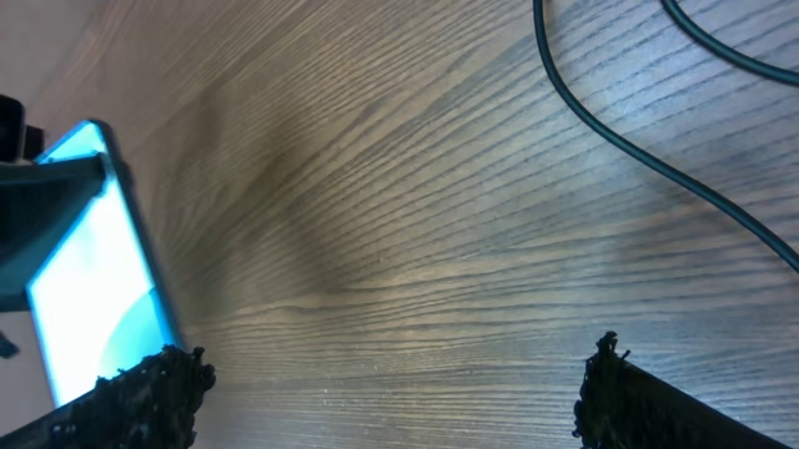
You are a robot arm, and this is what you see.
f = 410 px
Prompt: What's the camera's distance to the phone seen at (x=104, y=319)?
Response: Roughly 0.189 meters.

Prompt: How far should the hand move laterally to line up with the phone seen at (x=104, y=319)?
Response: About 0.138 meters to the left.

